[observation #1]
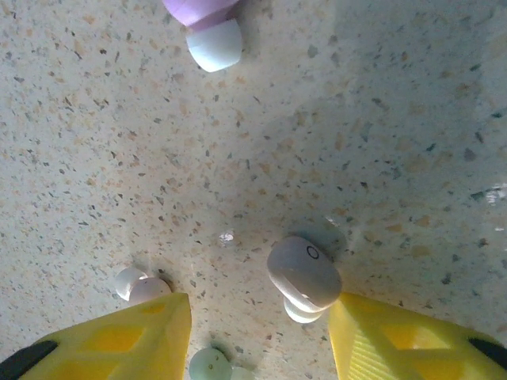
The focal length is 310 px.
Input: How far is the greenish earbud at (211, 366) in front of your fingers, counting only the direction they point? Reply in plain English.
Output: 1.0 centimeters.
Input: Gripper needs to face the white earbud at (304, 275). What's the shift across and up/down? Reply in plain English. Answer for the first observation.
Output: It needs 1.1 centimeters right and 1.8 centimeters up.
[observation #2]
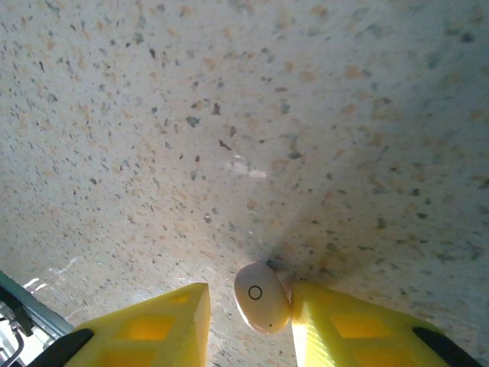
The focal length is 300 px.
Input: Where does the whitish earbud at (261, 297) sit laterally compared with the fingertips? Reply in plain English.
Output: About 0.3 centimeters right, I think.
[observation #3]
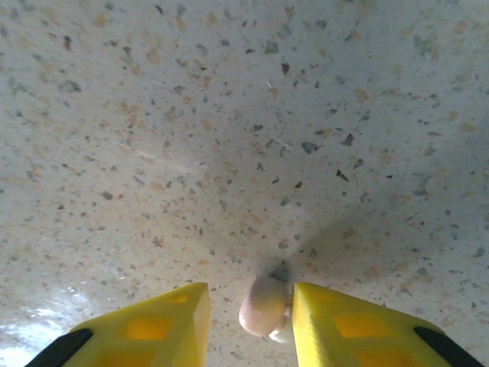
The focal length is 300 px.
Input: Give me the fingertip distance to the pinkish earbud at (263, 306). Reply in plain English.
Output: Close to 0.8 centimeters.
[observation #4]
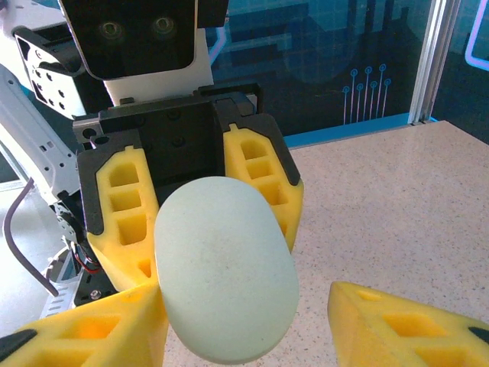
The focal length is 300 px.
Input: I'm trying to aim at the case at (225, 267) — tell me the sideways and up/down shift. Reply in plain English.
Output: Shift it 0.7 centimeters left and 1.4 centimeters up.
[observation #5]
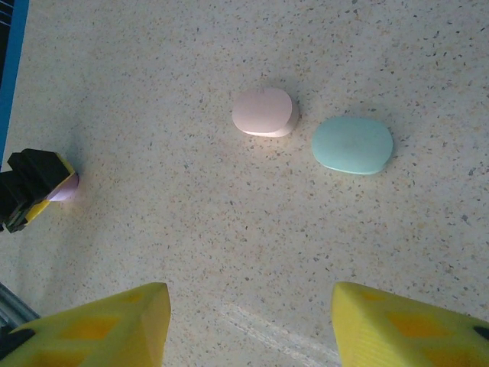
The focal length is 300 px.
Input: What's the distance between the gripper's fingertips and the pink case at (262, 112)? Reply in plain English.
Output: About 19.3 centimeters.
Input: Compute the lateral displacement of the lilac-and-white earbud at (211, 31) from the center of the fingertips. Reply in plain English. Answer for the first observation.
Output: Probably 1.0 centimeters left.
